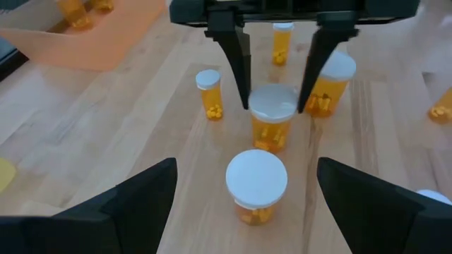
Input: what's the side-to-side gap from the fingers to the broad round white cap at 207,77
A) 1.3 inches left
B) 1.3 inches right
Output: A
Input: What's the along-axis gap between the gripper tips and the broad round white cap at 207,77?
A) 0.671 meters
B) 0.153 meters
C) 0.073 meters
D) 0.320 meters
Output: B
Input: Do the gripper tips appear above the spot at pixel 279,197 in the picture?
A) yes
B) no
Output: A
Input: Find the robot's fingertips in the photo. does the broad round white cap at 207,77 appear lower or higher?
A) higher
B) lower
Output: A
